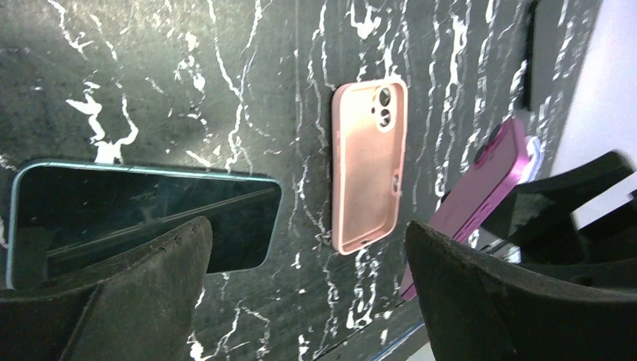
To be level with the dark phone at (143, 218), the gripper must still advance 19mm.
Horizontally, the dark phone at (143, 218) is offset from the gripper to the left.
